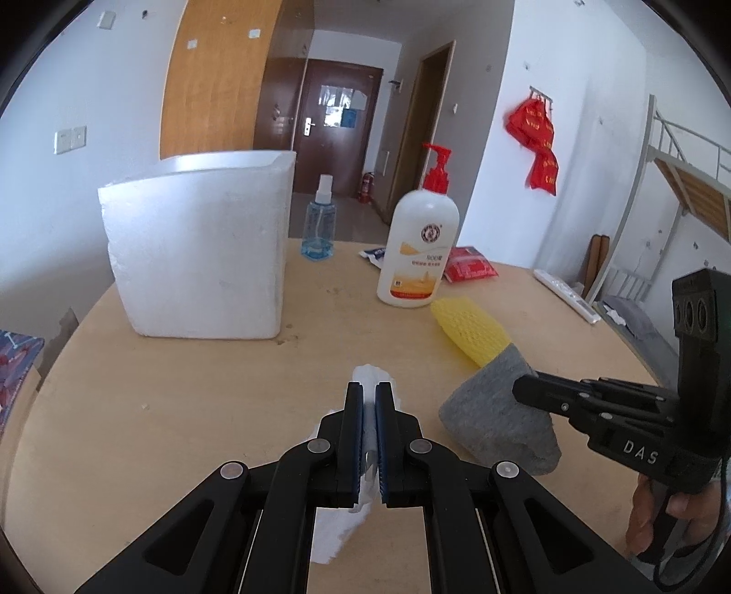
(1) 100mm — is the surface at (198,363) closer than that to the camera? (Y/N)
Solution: N
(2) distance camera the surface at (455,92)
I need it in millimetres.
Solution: Somewhere near 1505mm.
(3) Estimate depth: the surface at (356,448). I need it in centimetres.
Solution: Roughly 7.9cm from the viewpoint.
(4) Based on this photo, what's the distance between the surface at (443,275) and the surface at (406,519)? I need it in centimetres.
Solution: I get 37.4cm.
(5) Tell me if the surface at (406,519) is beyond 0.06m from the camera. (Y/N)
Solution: Y
